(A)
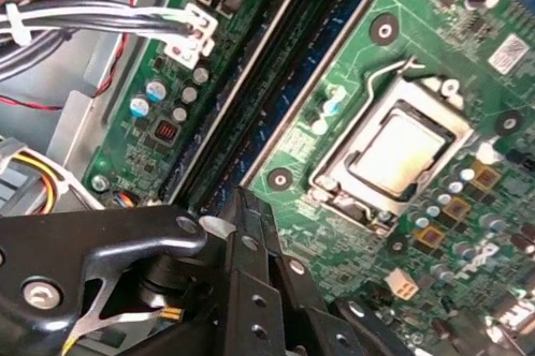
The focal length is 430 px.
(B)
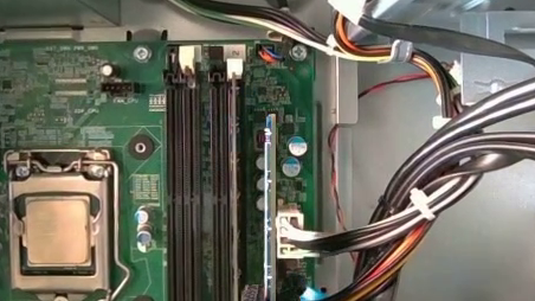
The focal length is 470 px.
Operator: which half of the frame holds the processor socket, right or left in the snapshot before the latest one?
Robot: right
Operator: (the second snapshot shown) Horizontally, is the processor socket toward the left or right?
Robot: left
